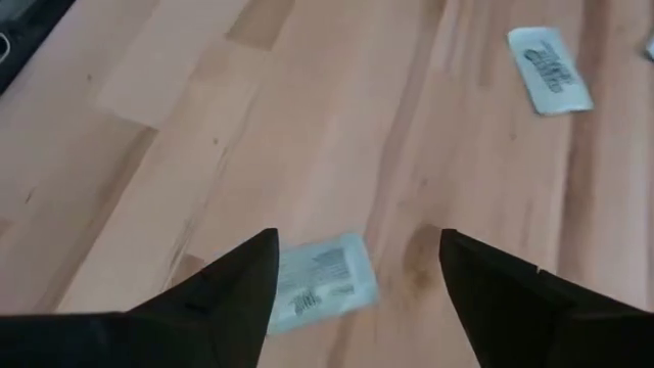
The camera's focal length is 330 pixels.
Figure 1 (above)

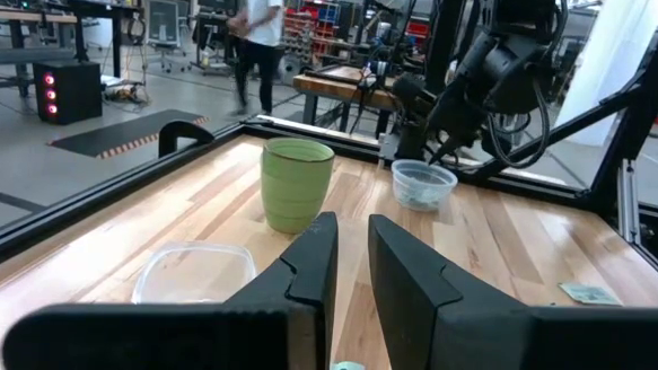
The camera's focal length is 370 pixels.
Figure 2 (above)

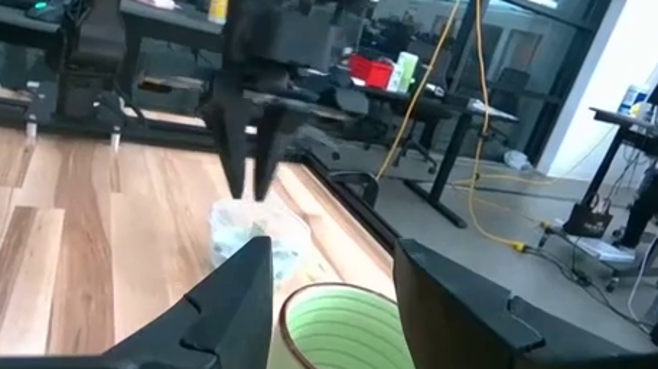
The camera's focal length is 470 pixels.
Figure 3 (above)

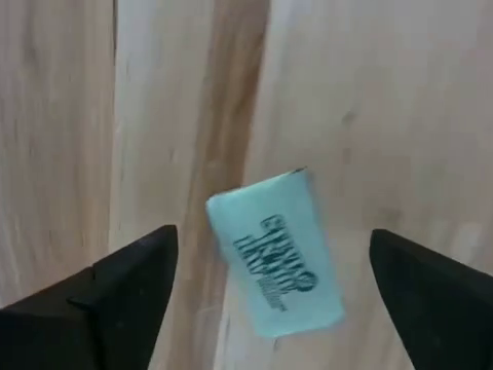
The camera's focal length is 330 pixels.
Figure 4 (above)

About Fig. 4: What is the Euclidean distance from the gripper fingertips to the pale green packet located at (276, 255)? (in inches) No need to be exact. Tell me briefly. My estimate: 1 inch.
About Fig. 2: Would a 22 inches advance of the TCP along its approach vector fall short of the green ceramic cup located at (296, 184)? Nope
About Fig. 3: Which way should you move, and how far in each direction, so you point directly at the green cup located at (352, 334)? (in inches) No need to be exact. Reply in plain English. 1 inch to the right and 5 inches down in the end effector's frame.
